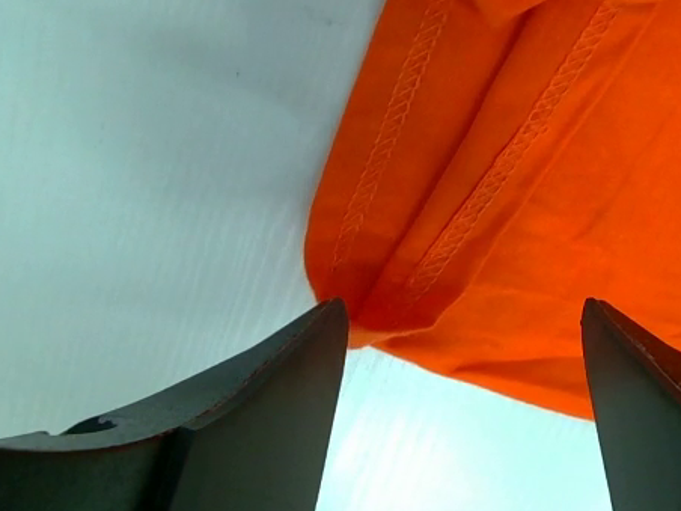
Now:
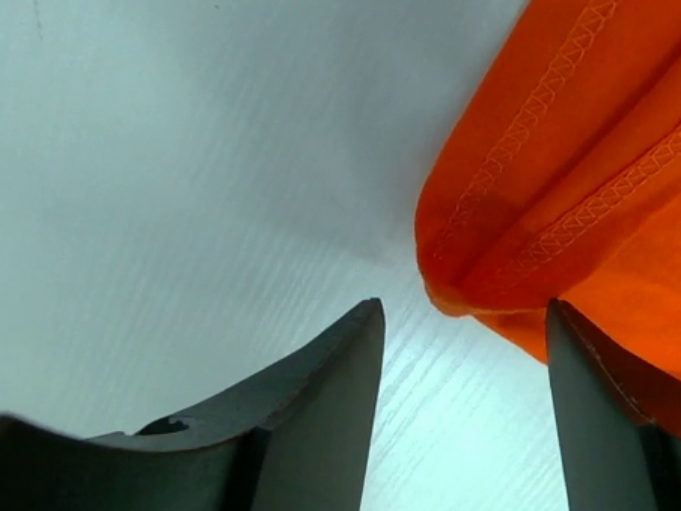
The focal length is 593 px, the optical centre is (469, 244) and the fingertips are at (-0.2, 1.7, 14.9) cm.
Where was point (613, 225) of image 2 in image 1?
[472, 248]
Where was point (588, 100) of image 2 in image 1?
[418, 152]
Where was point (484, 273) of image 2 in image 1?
[377, 304]
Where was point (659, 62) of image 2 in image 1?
[465, 115]
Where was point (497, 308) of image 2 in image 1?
[395, 332]
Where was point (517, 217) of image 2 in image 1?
[391, 253]
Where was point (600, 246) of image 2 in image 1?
[465, 267]
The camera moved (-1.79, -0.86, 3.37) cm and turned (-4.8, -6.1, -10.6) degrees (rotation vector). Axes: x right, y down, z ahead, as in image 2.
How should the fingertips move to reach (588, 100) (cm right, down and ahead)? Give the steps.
In image 1: (418, 152)
Lens distortion: small
Corrected for the turn = (418, 152) rotated by (4.8, 6.1, 10.6) degrees = (503, 99)
Parallax in x = 503 − 588 = -85 px
Pixels from centre = 503 − 469 = 34 px
Depth = (focal length × move right − pixels from centre × move ahead) / parallax = (593 × (-1.79) − 34 × 3.37) / (-85) = (-1061.47 − 114.58) / (-85) = -1176.05 / (-85) = 13.8 cm
Right of the camera = (x − centre x) × depth / focal length = (588 − 469) × 13.8 / 593 = 2.8 cm
Down from the camera = (y − centre y) × depth / focal length = (100 − 244) × 13.8 / 593 = -3.4 cm
From the fingertips = (right, down, depth) − fingertips = (2.8, -3.4, 13.8) − (-0.2, 1.7, 14.9) = (3.0, -5.1, -1.1) cm
Between the fingers? no
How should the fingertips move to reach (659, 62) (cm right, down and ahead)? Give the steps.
In image 1: (465, 115)
Lens distortion: small
Corrected for the turn = (465, 115) rotated by (4.8, 6.1, 10.6) degrees = (558, 68)
Parallax in x = 558 − 659 = -101 px
Pixels from centre = 558 − 469 = 89 px
Depth = (focal length × move right − pixels from centre × move ahead) / parallax = (593 × (-1.79) − 89 × 3.37) / (-101) = (-1061.47 − 299.93) / (-101) = -1361.4 / (-101) = 13.5 cm
Right of the camera = (x − centre x) × depth / focal length = (659 − 469) × 13.5 / 593 = 4.3 cm
Down from the camera = (y − centre y) × depth / focal length = (62 − 244) × 13.5 / 593 = -4.1 cm
From the fingertips = (right, down, depth) − fingertips = (4.3, -4.1, 13.5) − (-0.2, 1.7, 14.9) = (4.5, -5.8, -1.4) cm
Between the fingers? no
